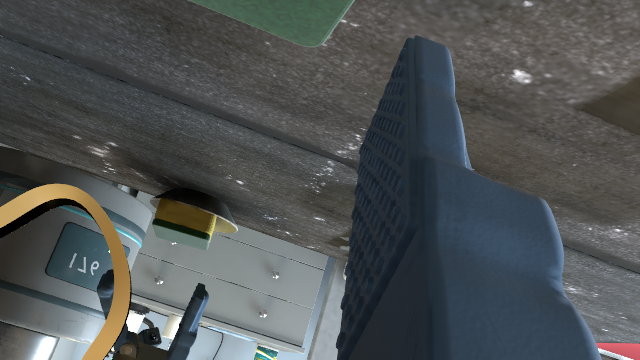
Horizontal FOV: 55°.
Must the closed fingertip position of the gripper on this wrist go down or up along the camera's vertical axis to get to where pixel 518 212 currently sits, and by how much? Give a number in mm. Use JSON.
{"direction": "down", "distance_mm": 24}

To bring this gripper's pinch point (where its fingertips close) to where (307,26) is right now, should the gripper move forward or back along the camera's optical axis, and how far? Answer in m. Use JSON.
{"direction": "forward", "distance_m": 0.071}

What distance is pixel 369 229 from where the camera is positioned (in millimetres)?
105

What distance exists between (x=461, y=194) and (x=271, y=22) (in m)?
0.150

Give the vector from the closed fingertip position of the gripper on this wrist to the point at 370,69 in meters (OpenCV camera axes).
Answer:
(0.014, -0.041, 0.196)

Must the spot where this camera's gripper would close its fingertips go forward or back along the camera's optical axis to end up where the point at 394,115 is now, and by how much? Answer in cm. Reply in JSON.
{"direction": "back", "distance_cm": 2.6}

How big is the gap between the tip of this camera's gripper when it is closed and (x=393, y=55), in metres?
0.183

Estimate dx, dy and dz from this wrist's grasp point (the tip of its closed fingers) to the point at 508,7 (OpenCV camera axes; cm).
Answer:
(6.5, -5.2, 11.5)

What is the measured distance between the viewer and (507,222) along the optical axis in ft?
0.266

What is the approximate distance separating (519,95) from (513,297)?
270 millimetres

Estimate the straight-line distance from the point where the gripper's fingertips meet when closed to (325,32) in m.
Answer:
0.079

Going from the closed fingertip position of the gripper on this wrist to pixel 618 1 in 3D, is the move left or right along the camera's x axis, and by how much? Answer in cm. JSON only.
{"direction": "right", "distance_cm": 10.1}

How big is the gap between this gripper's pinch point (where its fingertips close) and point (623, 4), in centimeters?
14.8

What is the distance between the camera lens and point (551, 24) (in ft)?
0.855

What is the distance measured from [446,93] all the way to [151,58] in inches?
12.99

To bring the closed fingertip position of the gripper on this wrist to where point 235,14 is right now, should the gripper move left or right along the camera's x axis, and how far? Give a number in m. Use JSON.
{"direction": "left", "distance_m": 0.044}

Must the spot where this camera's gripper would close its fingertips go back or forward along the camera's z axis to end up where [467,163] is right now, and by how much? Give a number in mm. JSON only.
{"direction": "back", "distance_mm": 31}

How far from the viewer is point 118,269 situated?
40.6 centimetres

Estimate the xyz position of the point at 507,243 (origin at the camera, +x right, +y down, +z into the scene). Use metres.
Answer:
(0.024, 0.008, 0.078)

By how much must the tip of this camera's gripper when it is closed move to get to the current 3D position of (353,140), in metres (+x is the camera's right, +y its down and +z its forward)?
(0.010, -0.008, 0.297)
